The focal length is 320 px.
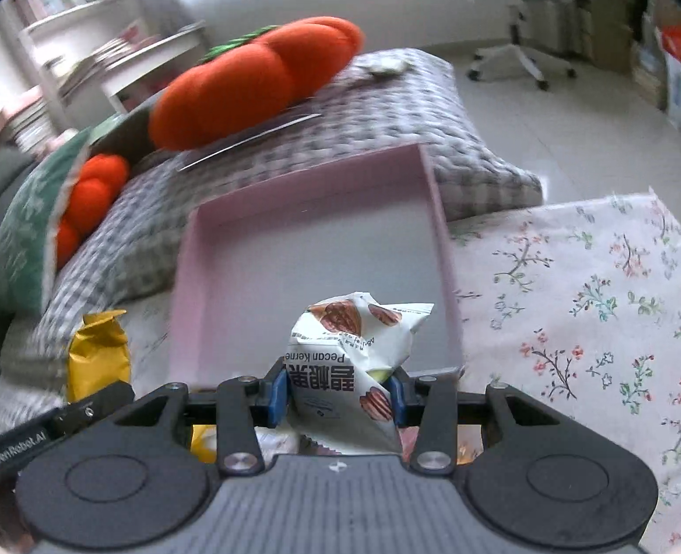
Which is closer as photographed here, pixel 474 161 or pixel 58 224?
pixel 474 161

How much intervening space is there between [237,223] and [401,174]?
0.610 ft

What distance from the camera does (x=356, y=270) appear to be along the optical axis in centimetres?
28.6

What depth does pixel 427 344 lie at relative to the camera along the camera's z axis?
20.4 cm

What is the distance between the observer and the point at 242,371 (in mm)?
277

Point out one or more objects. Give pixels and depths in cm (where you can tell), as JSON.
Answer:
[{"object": "white pecan packet", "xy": [354, 355]}, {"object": "floral cloth", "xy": [572, 298], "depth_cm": 22.5}]

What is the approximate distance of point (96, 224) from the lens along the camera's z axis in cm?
53.8

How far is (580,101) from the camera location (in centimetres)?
99.7

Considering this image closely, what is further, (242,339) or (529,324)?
(242,339)

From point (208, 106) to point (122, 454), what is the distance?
42.4cm

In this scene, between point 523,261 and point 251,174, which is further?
point 251,174

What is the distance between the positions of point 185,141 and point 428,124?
34.2 centimetres

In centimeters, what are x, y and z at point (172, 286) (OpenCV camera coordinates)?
(-23.2, 1.1, 41.0)

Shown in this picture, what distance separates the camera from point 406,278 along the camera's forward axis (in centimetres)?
26.5

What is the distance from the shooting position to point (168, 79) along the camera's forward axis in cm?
155.0

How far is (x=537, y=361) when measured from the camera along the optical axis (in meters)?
0.207

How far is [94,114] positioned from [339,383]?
149.4 cm

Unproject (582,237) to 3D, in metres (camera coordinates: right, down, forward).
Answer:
(0.237, -0.041, 0.256)
